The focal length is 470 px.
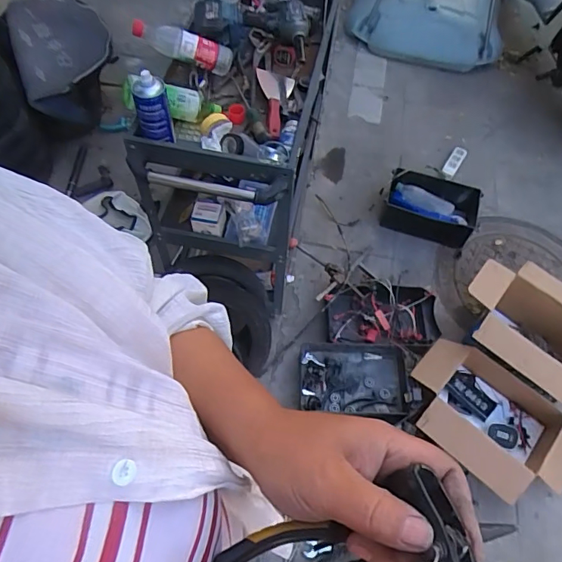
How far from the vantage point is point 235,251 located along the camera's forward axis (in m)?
1.235

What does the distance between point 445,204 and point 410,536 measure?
1.693 m

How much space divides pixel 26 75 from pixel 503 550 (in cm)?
212.3

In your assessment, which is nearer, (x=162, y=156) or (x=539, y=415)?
(x=162, y=156)

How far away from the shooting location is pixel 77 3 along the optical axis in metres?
1.717

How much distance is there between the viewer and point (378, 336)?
5.125 ft

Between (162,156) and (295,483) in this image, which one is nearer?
(295,483)

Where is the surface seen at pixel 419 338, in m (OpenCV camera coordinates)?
(0.456, 0.187, 1.547)

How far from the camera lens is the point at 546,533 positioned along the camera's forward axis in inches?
52.47

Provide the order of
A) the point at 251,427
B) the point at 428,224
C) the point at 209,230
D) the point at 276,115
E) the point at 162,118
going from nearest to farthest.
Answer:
the point at 251,427, the point at 162,118, the point at 276,115, the point at 209,230, the point at 428,224

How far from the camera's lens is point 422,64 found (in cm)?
228.8

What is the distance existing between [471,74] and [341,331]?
1.634m

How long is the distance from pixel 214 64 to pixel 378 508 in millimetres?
1094

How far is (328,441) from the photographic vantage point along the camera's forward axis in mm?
262

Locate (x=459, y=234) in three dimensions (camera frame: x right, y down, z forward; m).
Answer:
(0.650, -0.170, 1.715)

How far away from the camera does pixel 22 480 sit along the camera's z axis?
20.4 centimetres

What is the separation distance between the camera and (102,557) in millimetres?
225

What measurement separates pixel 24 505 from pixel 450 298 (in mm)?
1628

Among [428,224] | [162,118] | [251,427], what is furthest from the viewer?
[428,224]

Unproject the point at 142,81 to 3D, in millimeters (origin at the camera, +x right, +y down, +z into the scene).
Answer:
(-260, -373, 880)

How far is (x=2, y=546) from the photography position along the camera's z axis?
0.641ft

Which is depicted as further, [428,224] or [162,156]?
[428,224]

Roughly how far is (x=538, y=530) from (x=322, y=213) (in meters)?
1.205
